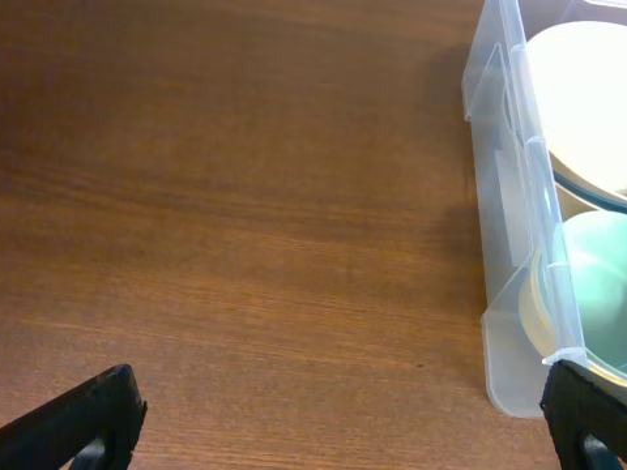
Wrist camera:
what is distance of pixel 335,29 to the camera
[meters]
It's about 0.484 m away.
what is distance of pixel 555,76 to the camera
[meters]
It's about 0.387 m away.
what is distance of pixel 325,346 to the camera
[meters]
It's about 0.312 m away.
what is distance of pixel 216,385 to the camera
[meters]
It's about 0.298 m away.
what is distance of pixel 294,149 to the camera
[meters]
It's about 0.398 m away.
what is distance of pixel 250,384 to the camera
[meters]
It's about 0.298 m away.
